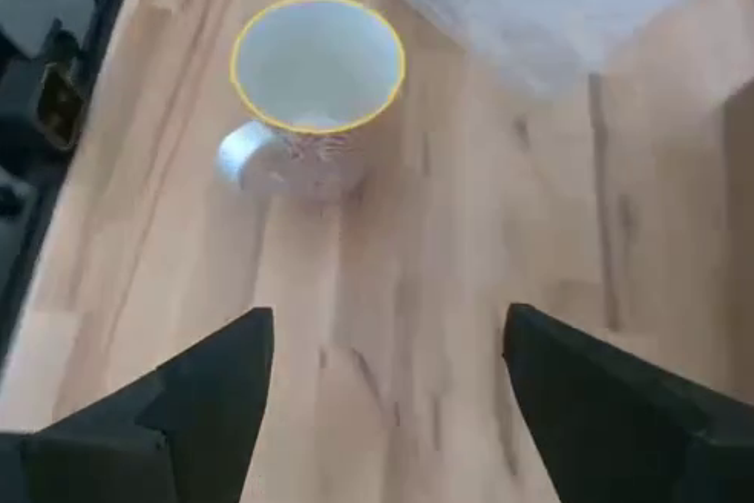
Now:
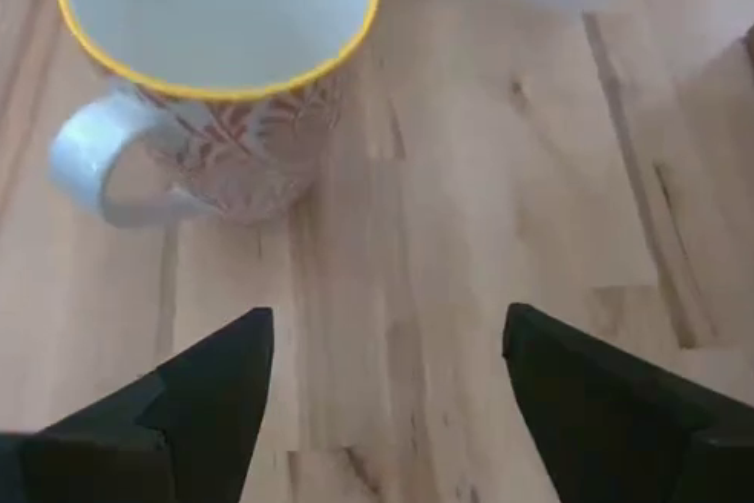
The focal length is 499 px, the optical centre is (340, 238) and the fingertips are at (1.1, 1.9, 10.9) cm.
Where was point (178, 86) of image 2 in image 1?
[285, 124]
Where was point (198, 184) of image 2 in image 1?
[289, 173]
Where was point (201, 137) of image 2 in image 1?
[294, 148]
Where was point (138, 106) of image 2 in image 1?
[264, 129]
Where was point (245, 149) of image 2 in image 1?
[317, 157]
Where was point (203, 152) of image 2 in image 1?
[293, 156]
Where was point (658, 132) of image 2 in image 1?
[629, 170]
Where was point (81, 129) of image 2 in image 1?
[233, 140]
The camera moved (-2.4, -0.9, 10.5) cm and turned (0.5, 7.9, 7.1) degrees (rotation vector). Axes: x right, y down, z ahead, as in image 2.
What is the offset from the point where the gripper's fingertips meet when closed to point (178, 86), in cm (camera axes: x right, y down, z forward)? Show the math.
In image 1: (285, 124)
Lens distortion: small
With the camera's turn undone = (285, 124) rotated by (-0.5, -7.9, -7.1) degrees = (200, 138)
Parallax in y = 138 − 86 = 52 px
Pixels from centre = 138 − 238 = -100 px
Depth = (focal length × move down − pixels from centre × move ahead) ÷ parallax = (499 × (-0.9) − (-100) × 10.5) ÷ 52 = (-449.1 − (-1050)) ÷ 52 = 600.9 ÷ 52 = 11.6 cm
Right of the camera = (x − centre x) × depth ÷ focal length = (178 − 340) × 11.6 ÷ 499 = -3.8 cm
Down from the camera = (y − centre y) × depth ÷ focal length = (86 − 238) × 11.6 ÷ 499 = -3.5 cm
Offset = (right, down, depth) − fingertips = (-3.8, -3.5, 11.6) − (1.1, 1.9, 10.9) = (-4.9, -5.4, 0.7) cm
Between the fingers? no
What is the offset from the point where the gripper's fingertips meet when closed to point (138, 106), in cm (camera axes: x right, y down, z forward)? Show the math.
In image 1: (264, 129)
Lens distortion: small
With the camera's turn undone = (264, 129) rotated by (-0.5, -7.9, -7.1) degrees = (179, 145)
Parallax in x = 179 − 138 = 41 px
Pixels from centre = 179 − 340 = -161 px
Depth = (focal length × move right − pixels from centre × move ahead) ÷ parallax = (499 × (-2.4) − (-161) × 10.5) ÷ 41 = (-1197.6 − (-1690.5)) ÷ 41 = 492.9 ÷ 41 = 12.0 cm
Right of the camera = (x − centre x) × depth ÷ focal length = (138 − 340) × 12.0 ÷ 499 = -4.9 cm
Down from the camera = (y − centre y) × depth ÷ focal length = (106 − 238) × 12.0 ÷ 499 = -3.2 cm
Offset = (right, down, depth) − fingertips = (-4.9, -3.2, 12.0) − (1.1, 1.9, 10.9) = (-6.0, -5.1, 1.1) cm
Between the fingers? no
